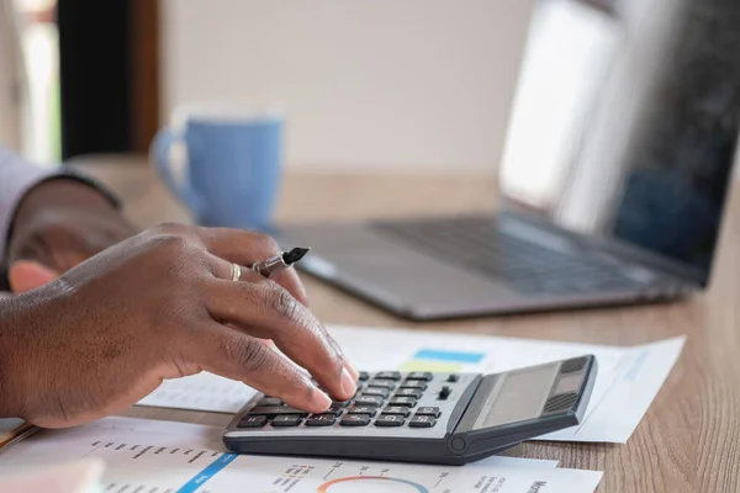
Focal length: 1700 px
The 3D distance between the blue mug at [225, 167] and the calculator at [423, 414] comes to 488 millimeters.
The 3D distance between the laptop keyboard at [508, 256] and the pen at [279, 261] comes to 338 millimeters.
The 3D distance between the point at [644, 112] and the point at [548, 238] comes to 126 millimeters.
